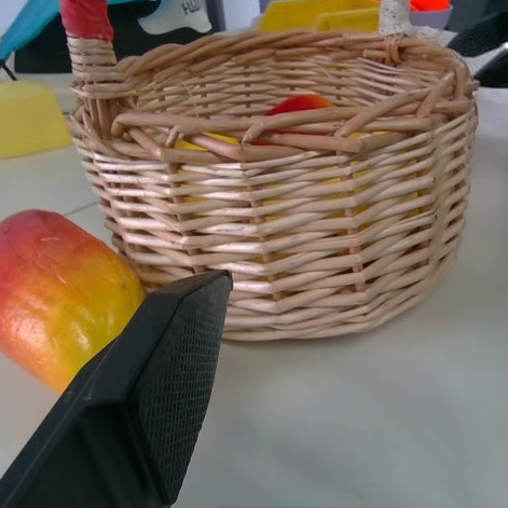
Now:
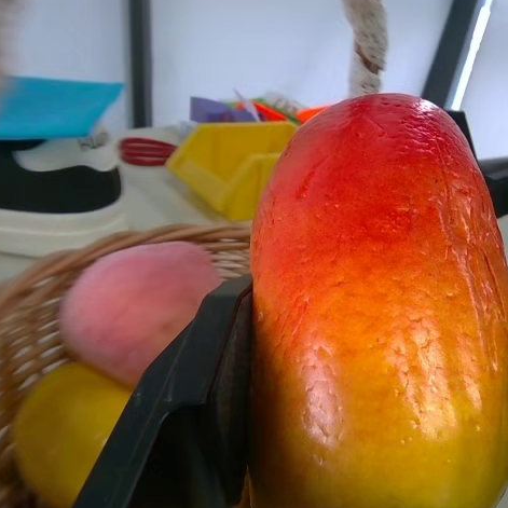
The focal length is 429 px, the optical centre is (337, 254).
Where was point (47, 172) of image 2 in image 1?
[163, 33]
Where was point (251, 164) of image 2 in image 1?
[321, 20]
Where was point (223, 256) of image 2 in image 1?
[307, 52]
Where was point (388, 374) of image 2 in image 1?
out of view
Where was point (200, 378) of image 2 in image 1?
on the gripper
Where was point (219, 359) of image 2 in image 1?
on the gripper
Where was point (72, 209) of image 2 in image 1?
hidden
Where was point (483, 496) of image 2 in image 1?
on the gripper
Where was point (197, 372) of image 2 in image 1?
on the gripper
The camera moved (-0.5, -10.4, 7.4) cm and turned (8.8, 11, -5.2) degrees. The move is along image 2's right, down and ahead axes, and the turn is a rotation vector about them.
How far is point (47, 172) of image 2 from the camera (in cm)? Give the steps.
Same point in image 1: (163, 33)
Lens distortion: small
Without the rotation = (163, 33) rotated by (-8.8, -11, 5.2) degrees = (94, 76)
Parallax in y = 76 - 172 = -96 px
Pixels from centre = 76 - 254 = -178 px
Depth = (focal length * move down - pixels from centre * move ahead) / parallax = (429 * (-10.4) - (-178) * 7.4) / (-96) = (-4461.6 - (-1317.2)) / (-96) = -3144.4 / (-96) = 32.8 cm
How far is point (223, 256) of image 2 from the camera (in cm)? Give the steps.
Same point in image 1: (307, 52)
Lens distortion: small
Without the rotation = (307, 52) rotated by (-8.8, -11, 5.2) degrees = (242, 118)
Parallax in y = 118 - 256 = -138 px
Pixels from centre = 118 - 254 = -136 px
Depth = (focal length * move down - pixels from centre * move ahead) / parallax = (429 * (-10.4) - (-136) * 7.4) / (-138) = (-4461.6 - (-1006.4)) / (-138) = -3455.2 / (-138) = 25.0 cm
